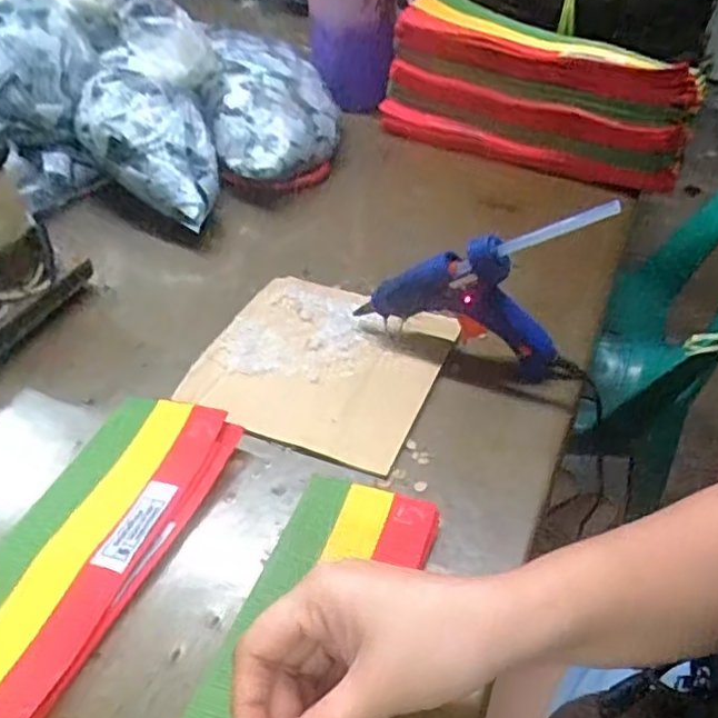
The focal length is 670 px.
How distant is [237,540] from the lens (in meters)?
0.387

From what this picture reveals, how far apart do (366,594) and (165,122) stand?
0.493m

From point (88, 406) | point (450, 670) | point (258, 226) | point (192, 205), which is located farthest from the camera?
point (258, 226)

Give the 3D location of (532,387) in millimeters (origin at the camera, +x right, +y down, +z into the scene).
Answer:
(127, 22, 480)

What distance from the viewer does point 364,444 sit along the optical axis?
434 mm

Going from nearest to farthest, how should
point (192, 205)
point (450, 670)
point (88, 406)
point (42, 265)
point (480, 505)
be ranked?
point (450, 670) → point (480, 505) → point (88, 406) → point (42, 265) → point (192, 205)

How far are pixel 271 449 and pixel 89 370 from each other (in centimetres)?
15.4

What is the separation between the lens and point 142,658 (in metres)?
0.334

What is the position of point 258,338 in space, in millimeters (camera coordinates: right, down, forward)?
(-72, -12, 505)

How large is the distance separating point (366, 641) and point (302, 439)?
202 millimetres

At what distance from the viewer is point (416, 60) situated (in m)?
0.742

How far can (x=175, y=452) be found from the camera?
16.46 inches

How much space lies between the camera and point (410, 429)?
44.2 cm

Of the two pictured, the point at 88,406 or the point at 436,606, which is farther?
the point at 88,406

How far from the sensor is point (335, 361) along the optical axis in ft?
1.619

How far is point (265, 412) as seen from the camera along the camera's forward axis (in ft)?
1.488

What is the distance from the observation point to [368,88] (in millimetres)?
767

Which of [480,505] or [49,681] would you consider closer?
[49,681]

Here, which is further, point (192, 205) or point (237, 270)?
point (237, 270)

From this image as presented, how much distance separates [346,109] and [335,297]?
0.323 m

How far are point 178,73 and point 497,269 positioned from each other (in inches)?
14.94

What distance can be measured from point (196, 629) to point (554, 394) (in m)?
0.283

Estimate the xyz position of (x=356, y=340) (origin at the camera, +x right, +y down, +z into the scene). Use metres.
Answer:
(-0.001, -0.011, 0.506)
